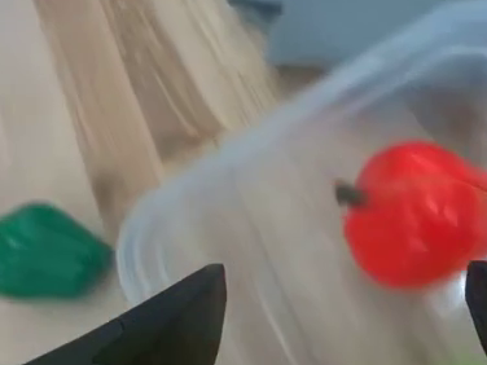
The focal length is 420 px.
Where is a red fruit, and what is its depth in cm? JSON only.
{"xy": [425, 202], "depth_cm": 14.7}
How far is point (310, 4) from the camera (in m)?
0.189
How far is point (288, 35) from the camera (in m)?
0.196
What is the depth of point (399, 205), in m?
0.148
